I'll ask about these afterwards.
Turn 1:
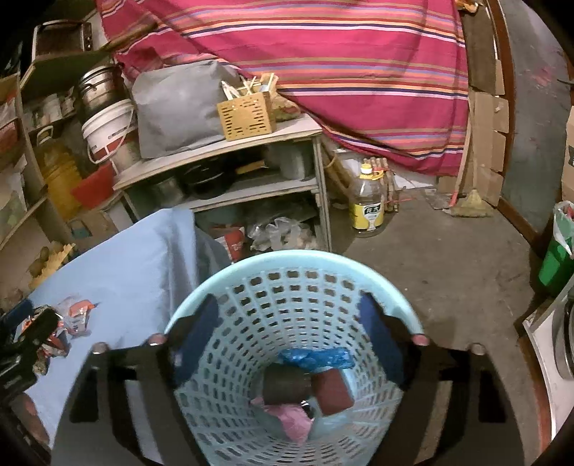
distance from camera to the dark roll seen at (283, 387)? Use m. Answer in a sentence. The camera is separated from the dark roll seen at (283, 387) by 0.281 m.
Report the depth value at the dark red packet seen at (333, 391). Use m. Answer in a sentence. The depth of the dark red packet seen at (333, 391) is 0.290 m.
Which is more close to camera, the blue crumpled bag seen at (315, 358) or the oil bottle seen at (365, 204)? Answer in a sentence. The blue crumpled bag seen at (315, 358) and the oil bottle seen at (365, 204) differ in depth, and the closer of them is the blue crumpled bag.
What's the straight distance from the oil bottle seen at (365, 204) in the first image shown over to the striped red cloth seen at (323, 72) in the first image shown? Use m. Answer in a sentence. A string stretched from the oil bottle seen at (365, 204) in the first image shown to the striped red cloth seen at (323, 72) in the first image shown would measure 0.605 m.
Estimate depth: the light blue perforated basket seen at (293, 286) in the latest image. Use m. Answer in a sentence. The camera sees the light blue perforated basket seen at (293, 286) in the latest image at a depth of 0.283 m.
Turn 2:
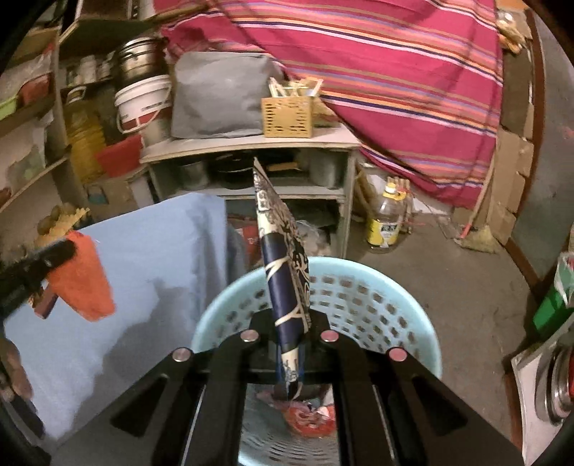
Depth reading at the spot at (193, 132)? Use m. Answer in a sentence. The spot at (193, 132) has a depth from the camera of 0.794 m.
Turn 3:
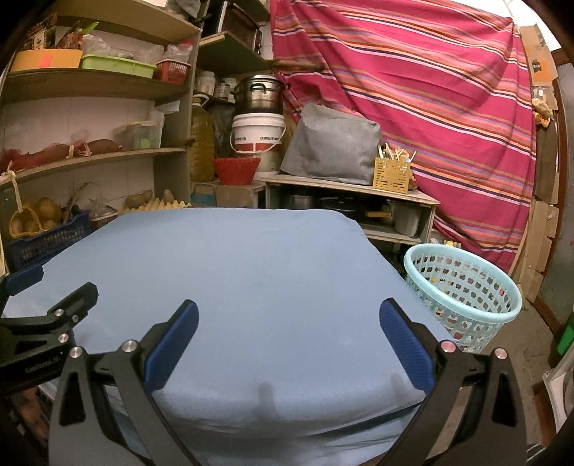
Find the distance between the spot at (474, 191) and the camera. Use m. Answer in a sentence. In camera coordinates, the spot at (474, 191) has a depth of 0.930 m.
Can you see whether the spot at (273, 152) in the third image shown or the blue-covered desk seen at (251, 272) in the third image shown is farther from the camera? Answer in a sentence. Seen from the camera, of the spot at (273, 152) in the third image shown and the blue-covered desk seen at (251, 272) in the third image shown the further one is the spot at (273, 152) in the third image shown.
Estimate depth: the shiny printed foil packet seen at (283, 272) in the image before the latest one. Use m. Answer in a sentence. Seen from the camera, the shiny printed foil packet seen at (283, 272) in the image before the latest one lies at a depth of 0.088 m.
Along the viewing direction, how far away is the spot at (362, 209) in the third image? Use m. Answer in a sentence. Measured from the camera, the spot at (362, 209) in the third image is 0.980 m away.
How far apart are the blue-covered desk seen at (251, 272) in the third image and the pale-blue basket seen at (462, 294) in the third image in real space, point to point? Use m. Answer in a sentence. A string stretched from the blue-covered desk seen at (251, 272) in the third image to the pale-blue basket seen at (462, 294) in the third image would measure 0.455 m.
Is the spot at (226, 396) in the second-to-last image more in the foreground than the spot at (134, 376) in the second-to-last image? Yep.
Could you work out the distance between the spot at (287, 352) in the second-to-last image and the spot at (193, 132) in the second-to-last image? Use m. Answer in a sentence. The straight-line distance between the spot at (287, 352) in the second-to-last image and the spot at (193, 132) in the second-to-last image is 0.950 m.
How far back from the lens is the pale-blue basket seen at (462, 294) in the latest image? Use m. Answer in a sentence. Judging by eye, the pale-blue basket seen at (462, 294) in the latest image is 0.366 m from the camera.
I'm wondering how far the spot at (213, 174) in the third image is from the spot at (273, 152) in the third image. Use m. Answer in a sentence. The distance separating the spot at (273, 152) in the third image and the spot at (213, 174) in the third image is roughly 0.353 m.
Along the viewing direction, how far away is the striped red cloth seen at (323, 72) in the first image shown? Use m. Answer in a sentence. The distance between the lens and the striped red cloth seen at (323, 72) in the first image shown is 0.731 m.
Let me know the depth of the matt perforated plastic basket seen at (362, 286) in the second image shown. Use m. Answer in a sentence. Relative to the camera, the matt perforated plastic basket seen at (362, 286) in the second image shown sits at a depth of 0.266 m.
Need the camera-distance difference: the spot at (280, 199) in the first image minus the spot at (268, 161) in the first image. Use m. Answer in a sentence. The spot at (280, 199) in the first image sits deeper in the scene than the spot at (268, 161) in the first image, by 0.290 m.
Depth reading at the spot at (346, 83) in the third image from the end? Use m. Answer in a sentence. Judging by eye, the spot at (346, 83) in the third image from the end is 0.761 m from the camera.
